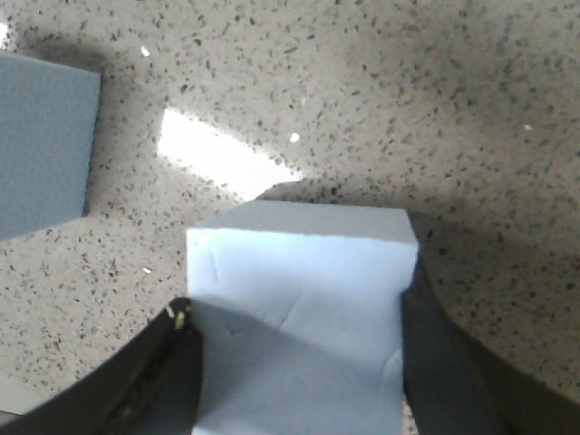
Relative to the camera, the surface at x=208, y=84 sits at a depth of 168 mm.
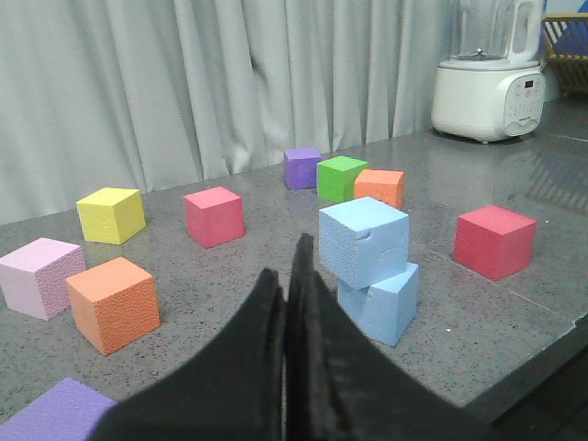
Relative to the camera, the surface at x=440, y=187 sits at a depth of 798 mm.
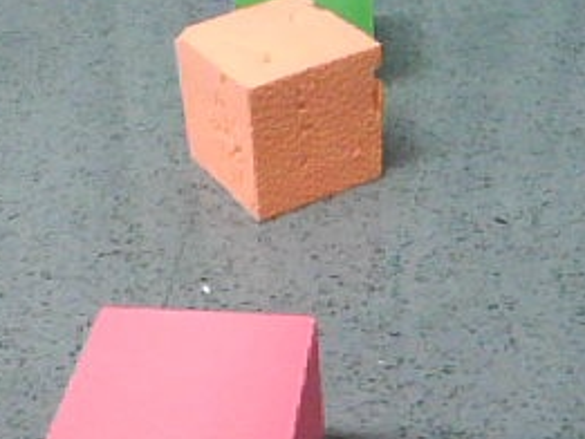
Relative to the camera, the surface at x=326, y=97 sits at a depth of 429 mm.
